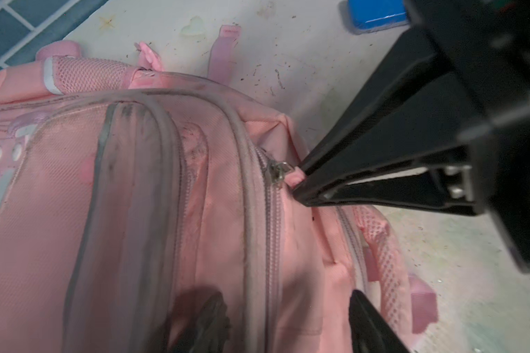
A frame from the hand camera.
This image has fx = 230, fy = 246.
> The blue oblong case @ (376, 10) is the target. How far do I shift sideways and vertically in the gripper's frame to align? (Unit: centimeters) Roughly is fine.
11 centimeters right / 12 centimeters up
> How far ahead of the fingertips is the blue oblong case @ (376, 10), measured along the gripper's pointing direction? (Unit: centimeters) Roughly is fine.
26 centimeters
